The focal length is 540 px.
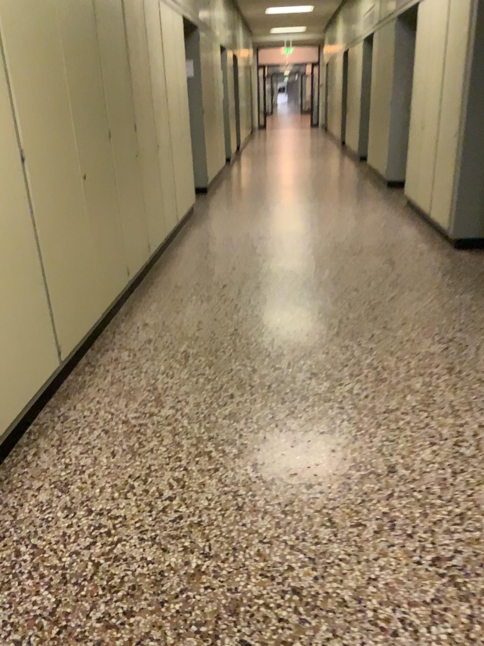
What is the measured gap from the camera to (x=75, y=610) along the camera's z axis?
5.12 ft

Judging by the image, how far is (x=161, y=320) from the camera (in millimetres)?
3609

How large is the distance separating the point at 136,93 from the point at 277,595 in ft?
12.2

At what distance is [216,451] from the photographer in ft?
7.35

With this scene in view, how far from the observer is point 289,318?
3.58 metres

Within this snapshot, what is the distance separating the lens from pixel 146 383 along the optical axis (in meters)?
2.81

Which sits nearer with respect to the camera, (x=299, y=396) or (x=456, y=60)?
(x=299, y=396)

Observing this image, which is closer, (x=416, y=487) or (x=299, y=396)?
(x=416, y=487)

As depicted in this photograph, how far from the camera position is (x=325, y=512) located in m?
1.89

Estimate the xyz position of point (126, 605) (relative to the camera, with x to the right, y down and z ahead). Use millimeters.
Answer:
(-335, 844, 1568)

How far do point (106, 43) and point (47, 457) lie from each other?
264 centimetres

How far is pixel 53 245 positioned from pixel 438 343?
217cm

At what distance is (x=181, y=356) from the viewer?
10.2ft

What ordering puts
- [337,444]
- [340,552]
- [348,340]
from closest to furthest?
[340,552]
[337,444]
[348,340]

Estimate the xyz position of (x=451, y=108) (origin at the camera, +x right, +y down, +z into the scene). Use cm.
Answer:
(180, -177, 459)

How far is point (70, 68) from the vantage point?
2.85 meters

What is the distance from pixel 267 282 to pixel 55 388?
1.99 m

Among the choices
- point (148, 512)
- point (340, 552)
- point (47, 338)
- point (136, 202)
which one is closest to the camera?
point (340, 552)

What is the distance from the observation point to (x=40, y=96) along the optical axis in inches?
97.3

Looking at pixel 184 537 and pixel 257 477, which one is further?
pixel 257 477

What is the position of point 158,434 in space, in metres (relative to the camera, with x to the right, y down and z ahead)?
(-0.36, 0.52, 2.37)

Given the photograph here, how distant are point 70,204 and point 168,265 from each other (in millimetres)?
1942

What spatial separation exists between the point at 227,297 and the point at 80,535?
92.4 inches
